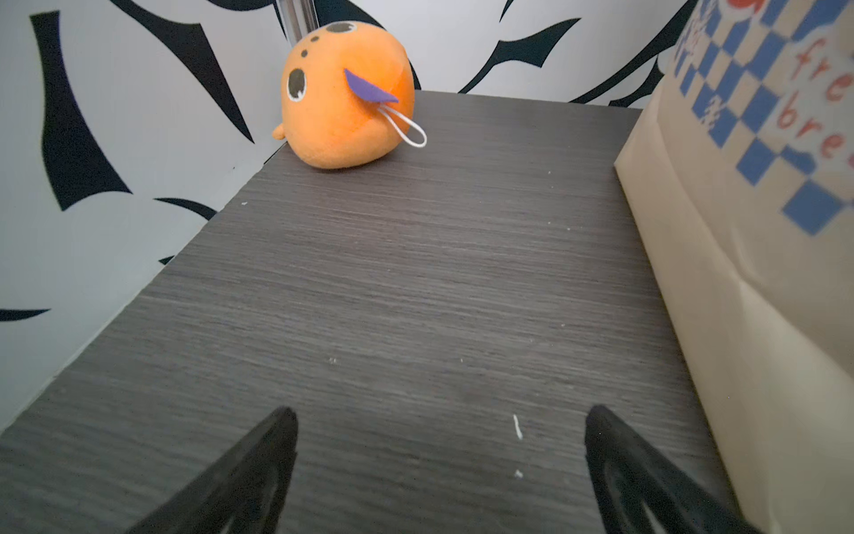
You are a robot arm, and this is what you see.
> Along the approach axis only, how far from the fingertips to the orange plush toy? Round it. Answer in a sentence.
In the pointing direction, the distance still to close between the jaws and the orange plush toy is 0.18 metres.
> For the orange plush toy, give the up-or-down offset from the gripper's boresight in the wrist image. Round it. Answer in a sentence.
The up/down offset of the orange plush toy from the tool axis, in the gripper frame, is 0.09 metres up.
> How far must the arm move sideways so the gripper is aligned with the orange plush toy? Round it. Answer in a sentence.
Lining my fingers up with the orange plush toy takes a sideways move of 0.06 metres left.
